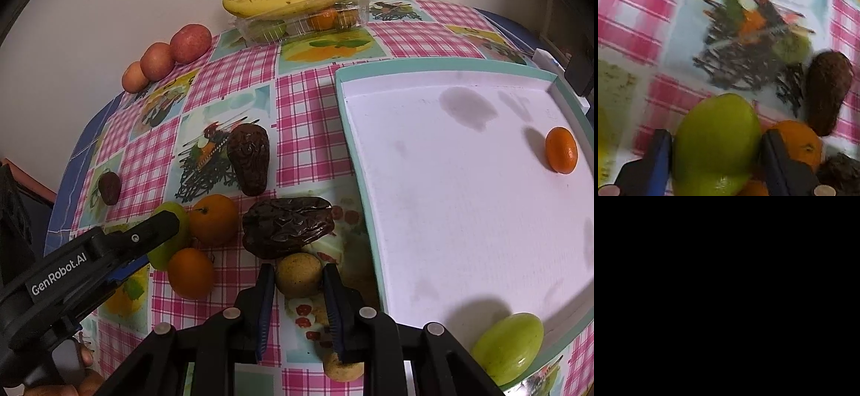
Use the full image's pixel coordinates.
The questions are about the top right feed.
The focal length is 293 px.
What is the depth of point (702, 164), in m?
0.103
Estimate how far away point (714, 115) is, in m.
0.110
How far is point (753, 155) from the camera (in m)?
0.109
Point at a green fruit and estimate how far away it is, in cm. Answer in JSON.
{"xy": [715, 154], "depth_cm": 10.4}
